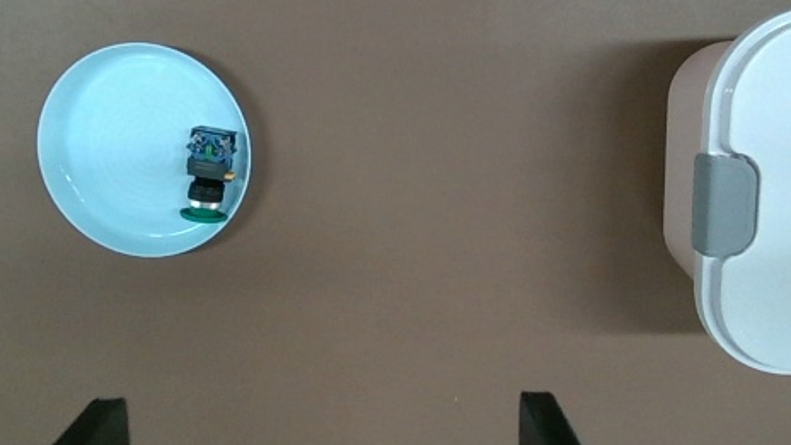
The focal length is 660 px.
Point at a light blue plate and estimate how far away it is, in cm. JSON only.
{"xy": [123, 108], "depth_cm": 57.3}
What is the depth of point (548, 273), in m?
0.579
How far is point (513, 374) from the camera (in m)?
0.597
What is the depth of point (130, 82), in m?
0.568
